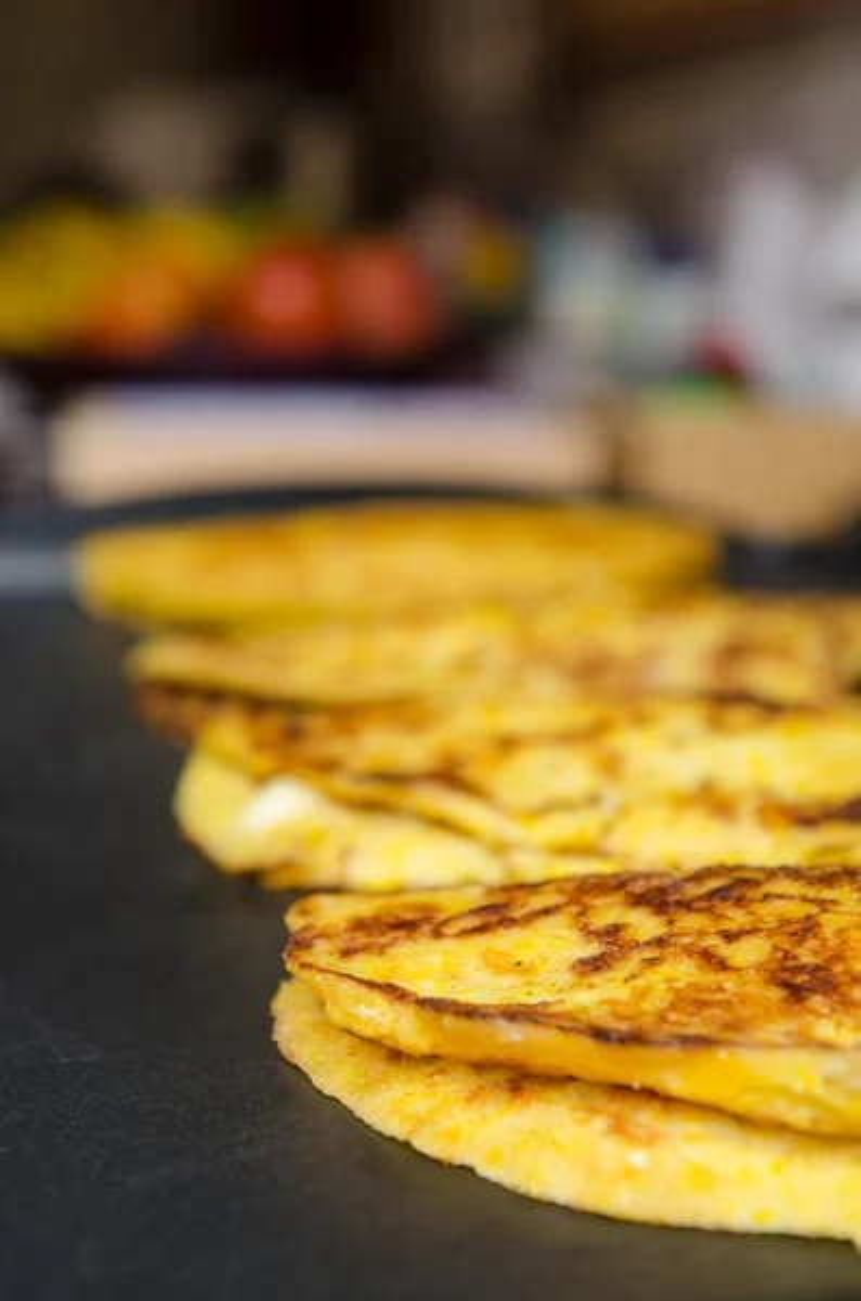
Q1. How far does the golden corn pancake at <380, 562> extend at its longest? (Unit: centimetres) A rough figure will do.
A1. close to 14 centimetres

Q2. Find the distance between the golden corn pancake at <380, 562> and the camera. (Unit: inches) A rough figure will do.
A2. Around 22 inches.

